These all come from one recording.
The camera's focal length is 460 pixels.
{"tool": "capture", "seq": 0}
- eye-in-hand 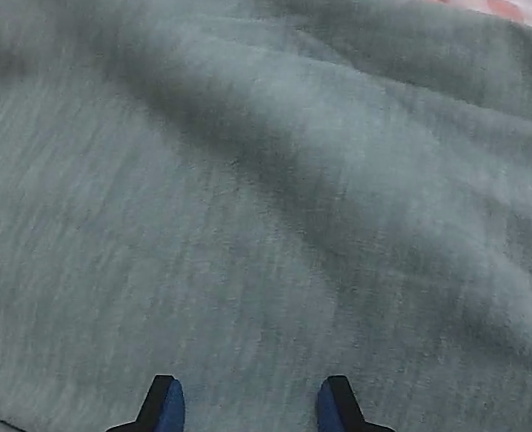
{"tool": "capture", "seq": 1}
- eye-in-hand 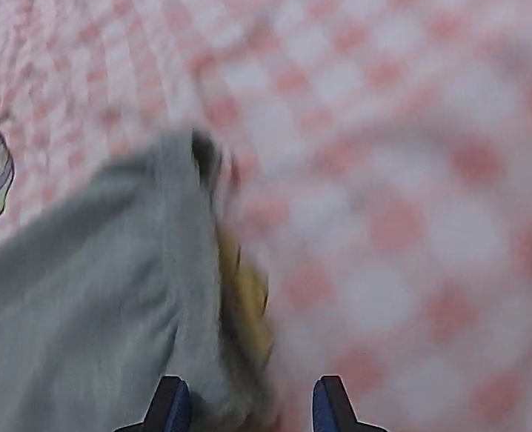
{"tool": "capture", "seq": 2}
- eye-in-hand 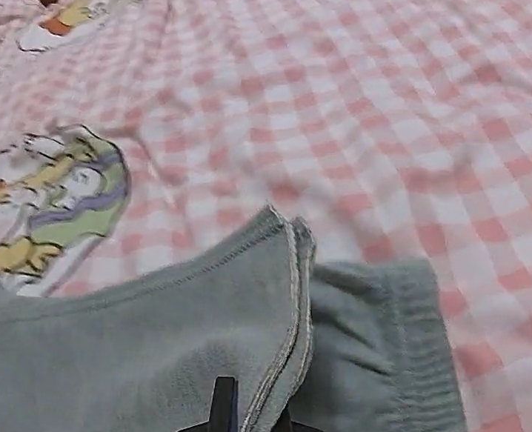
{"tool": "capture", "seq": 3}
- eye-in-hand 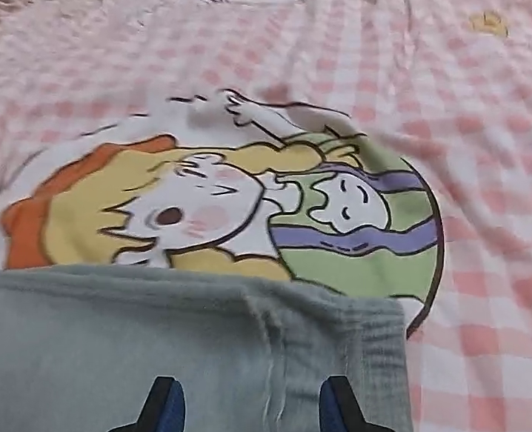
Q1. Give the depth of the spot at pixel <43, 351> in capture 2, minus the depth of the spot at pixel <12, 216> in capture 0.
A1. 44 mm

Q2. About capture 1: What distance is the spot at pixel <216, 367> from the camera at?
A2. 137 mm

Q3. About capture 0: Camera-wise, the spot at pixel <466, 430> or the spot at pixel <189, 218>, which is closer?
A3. the spot at pixel <466, 430>

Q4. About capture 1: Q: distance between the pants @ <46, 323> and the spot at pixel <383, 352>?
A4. 151 mm

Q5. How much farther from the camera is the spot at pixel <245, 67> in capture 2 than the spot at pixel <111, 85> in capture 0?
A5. 248 mm

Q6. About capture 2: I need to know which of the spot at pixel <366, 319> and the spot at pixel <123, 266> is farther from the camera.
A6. the spot at pixel <123, 266>

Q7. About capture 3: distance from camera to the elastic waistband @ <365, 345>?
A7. 146 mm

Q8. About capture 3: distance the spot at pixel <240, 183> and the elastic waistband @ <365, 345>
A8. 141 mm

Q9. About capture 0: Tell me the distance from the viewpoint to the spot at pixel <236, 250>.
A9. 121 mm

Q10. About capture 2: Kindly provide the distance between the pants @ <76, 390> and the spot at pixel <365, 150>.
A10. 202 mm

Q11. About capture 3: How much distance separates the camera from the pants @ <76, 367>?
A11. 157 mm

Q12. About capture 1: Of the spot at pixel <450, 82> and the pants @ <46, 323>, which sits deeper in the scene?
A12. the pants @ <46, 323>

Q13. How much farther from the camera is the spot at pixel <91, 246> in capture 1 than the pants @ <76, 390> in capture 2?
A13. 39 mm

